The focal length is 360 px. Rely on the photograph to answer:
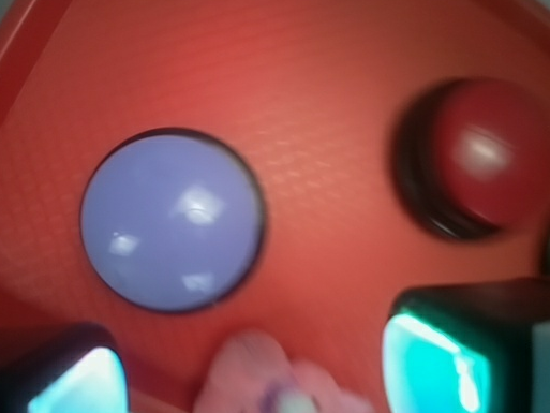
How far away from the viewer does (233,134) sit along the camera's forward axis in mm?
173

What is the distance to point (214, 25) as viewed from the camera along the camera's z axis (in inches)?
6.91

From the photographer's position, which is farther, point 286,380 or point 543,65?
point 543,65

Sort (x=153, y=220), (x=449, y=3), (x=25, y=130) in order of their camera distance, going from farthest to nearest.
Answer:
(x=449, y=3) > (x=25, y=130) > (x=153, y=220)

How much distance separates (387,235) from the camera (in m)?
0.183

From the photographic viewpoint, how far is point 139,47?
16.8 centimetres

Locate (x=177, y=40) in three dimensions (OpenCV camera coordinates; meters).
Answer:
(-0.048, -0.082, 0.172)

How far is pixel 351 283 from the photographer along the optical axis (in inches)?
6.99

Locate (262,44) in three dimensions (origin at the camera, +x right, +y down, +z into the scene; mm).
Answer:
(-6, -82, 179)

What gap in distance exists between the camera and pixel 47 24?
15.7 centimetres

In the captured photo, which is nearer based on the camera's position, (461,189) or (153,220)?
(153,220)

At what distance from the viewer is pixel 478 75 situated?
198mm

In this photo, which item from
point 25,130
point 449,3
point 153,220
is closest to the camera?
point 153,220

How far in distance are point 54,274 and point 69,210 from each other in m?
0.030

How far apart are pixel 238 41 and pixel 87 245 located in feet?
0.396

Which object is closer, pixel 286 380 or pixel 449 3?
pixel 286 380

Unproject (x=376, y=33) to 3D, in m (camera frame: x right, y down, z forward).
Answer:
(0.055, -0.093, 0.190)

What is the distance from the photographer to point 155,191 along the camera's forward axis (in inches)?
5.35

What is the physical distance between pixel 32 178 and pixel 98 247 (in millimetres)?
57

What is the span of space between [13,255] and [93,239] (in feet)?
0.176

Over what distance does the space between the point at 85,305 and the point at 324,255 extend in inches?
4.55

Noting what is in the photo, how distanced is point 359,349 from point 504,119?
0.130m

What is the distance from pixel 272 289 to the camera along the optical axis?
0.171 m
